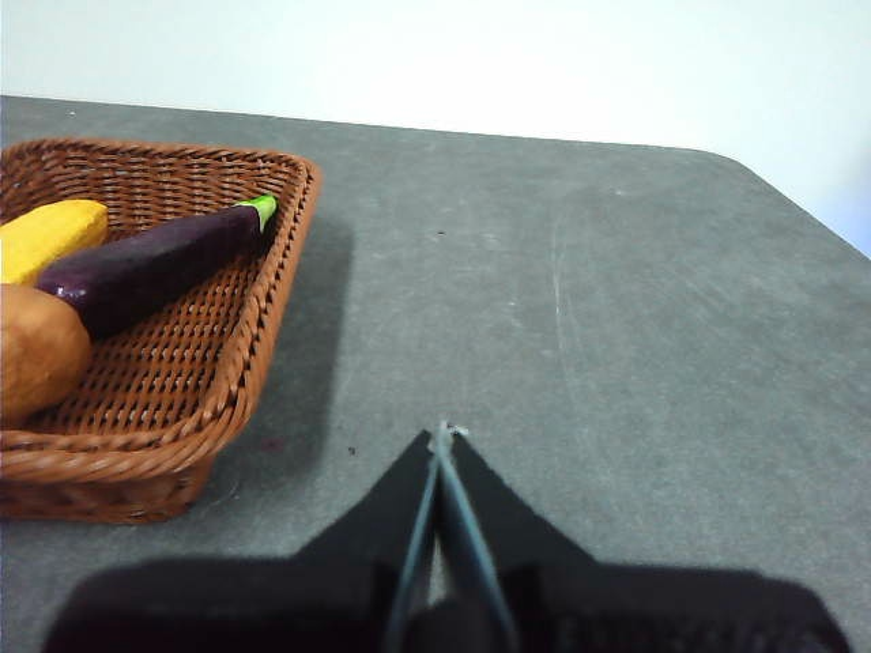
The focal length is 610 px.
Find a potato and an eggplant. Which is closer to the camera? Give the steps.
Potato: at (40, 357), depth ≈ 23.6 cm
Eggplant: at (143, 267), depth ≈ 30.9 cm
Comparison: 23.6 < 30.9
Answer: potato
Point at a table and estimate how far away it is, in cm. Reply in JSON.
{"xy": [613, 342], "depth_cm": 38.0}
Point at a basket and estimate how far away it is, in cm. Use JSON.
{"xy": [274, 291], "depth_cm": 28.9}
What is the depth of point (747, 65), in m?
0.69
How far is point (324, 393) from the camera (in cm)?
31.3
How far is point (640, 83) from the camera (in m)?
0.69
